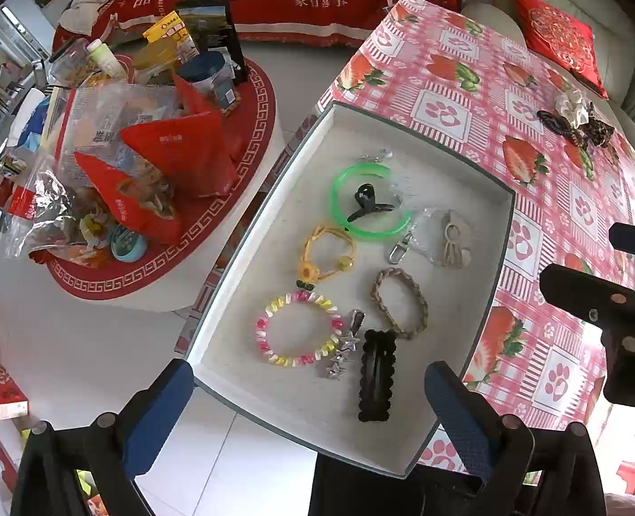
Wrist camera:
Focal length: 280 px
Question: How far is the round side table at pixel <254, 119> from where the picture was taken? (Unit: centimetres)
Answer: around 53.7 cm

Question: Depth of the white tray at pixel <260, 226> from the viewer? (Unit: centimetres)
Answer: around 23.6 cm

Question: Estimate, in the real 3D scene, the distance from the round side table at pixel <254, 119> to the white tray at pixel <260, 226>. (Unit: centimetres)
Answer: around 41.8 cm

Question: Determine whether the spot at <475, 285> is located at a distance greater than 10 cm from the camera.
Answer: yes

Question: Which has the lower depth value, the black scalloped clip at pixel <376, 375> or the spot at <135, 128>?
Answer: the black scalloped clip at pixel <376, 375>

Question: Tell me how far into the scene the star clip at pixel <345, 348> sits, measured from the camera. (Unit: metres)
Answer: around 0.221 m

